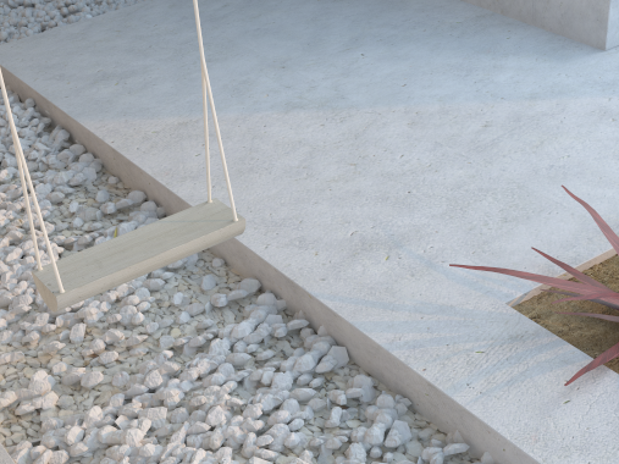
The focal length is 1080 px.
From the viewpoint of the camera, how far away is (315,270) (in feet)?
9.16

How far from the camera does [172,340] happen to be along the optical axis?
2.75m

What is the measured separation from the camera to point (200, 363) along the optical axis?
8.59 ft

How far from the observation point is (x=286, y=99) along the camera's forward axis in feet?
12.2

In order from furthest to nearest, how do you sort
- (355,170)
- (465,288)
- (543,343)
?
(355,170) → (465,288) → (543,343)

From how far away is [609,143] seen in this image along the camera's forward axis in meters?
3.27

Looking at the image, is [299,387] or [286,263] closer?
[299,387]

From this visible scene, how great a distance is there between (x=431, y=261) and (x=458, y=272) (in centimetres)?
8

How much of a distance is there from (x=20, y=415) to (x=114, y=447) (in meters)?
0.31

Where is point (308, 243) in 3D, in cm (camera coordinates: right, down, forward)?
(0, 3, 291)

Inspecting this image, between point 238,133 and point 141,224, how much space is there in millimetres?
485

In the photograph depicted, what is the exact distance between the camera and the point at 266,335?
2.71 m

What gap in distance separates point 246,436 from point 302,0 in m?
2.55

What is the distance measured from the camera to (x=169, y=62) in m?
4.06

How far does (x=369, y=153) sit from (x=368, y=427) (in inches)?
44.6

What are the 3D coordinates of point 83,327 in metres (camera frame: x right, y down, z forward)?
(-0.59, 0.25, 2.79)

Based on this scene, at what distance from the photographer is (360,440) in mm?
2355

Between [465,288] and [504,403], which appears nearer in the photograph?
[504,403]

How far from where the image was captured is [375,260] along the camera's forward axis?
2814 mm

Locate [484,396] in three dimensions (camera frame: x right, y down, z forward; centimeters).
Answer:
(38, 36, 232)

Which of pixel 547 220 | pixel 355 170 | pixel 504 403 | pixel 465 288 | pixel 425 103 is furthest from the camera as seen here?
pixel 425 103

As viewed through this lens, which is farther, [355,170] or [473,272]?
[355,170]

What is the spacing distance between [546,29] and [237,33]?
1163mm
